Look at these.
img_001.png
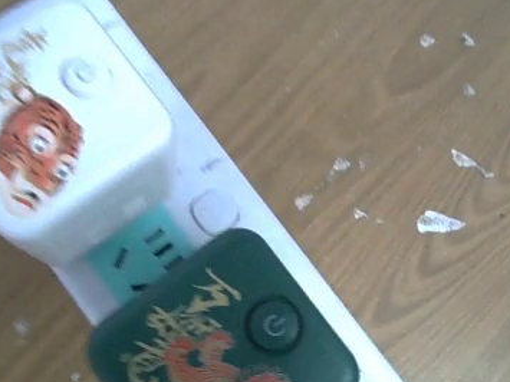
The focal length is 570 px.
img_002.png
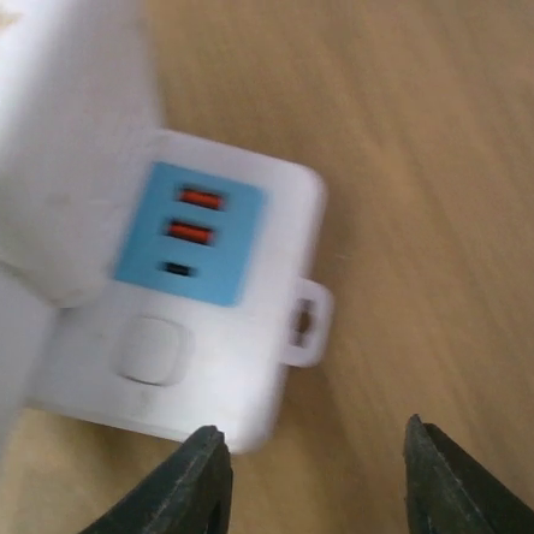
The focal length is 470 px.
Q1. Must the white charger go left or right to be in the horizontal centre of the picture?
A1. right

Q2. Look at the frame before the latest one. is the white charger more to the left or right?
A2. left

